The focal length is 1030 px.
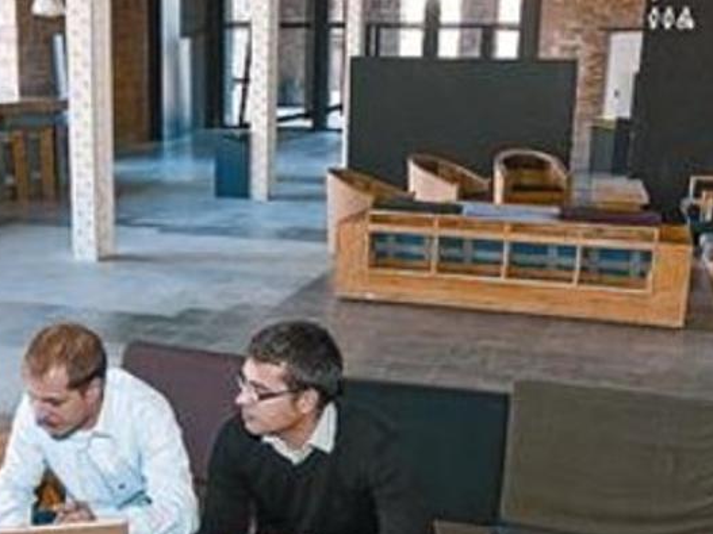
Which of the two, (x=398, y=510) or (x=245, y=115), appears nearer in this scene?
(x=398, y=510)

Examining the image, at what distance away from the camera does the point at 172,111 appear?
18.3m

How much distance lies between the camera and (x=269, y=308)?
7.03 metres

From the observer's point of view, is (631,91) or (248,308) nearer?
(248,308)

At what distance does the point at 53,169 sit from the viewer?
1206 centimetres

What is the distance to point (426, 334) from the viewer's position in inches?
258

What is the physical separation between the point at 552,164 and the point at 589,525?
7.78 metres

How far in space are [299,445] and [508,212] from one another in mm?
5083

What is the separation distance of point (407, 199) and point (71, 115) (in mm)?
2751

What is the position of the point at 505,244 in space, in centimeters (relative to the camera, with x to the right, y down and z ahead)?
(98, -15, 713)

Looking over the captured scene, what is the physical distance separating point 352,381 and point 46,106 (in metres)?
9.92

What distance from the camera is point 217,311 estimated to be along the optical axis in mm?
6841

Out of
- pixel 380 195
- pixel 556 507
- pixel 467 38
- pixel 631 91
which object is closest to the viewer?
pixel 556 507

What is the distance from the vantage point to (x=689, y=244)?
679 centimetres

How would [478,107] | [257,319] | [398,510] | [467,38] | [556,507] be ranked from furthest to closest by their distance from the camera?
[467,38]
[478,107]
[257,319]
[556,507]
[398,510]

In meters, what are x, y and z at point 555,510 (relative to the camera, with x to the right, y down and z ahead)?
(0.57, 0.71, 3.05)

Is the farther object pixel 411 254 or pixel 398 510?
pixel 411 254

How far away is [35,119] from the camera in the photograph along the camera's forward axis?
39.4 feet

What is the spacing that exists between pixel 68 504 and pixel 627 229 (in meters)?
5.19

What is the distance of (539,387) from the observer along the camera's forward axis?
3055 millimetres

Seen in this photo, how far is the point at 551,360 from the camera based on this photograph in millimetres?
6143

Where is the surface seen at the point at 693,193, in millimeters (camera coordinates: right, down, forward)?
(3168, -682, 10367)

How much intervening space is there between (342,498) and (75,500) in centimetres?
68
